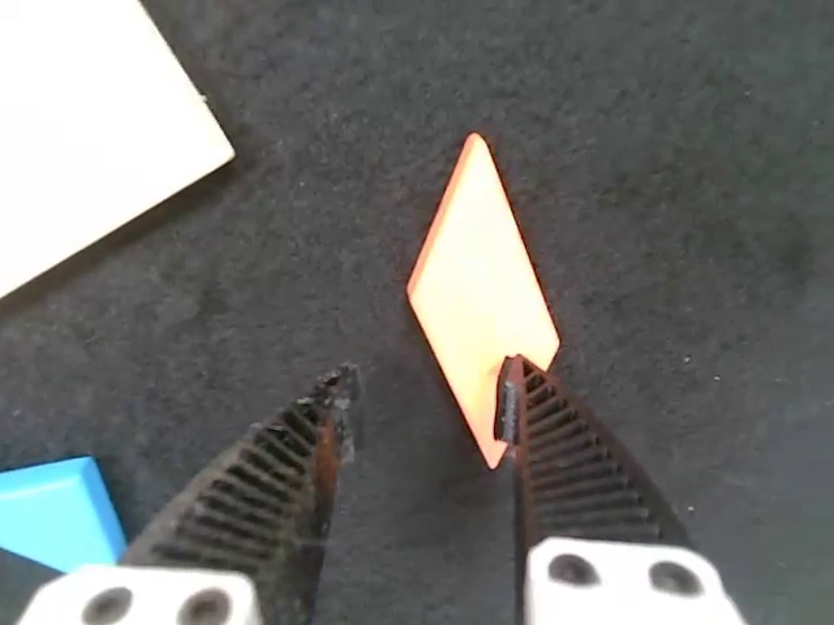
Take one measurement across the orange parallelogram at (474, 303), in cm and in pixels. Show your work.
Physical size ~ 2.9 cm
Opposite edges: (419, 324), (537, 280)
Size in pixels = sqrt((537 - 419)**2 + (324 - 280)**2) = 126 px
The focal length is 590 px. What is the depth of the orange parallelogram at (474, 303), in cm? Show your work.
Distance = focal length * physical size / size in pixels = 590 * 2.9 / 126 = 13.6 cm
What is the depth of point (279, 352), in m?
0.13
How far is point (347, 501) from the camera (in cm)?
15.0
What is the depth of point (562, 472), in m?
0.09
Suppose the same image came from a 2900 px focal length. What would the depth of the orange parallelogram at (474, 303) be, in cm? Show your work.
Distance = focal length * physical size / size in pixels = 2900 * 2.9 / 126 = 66.7 cm
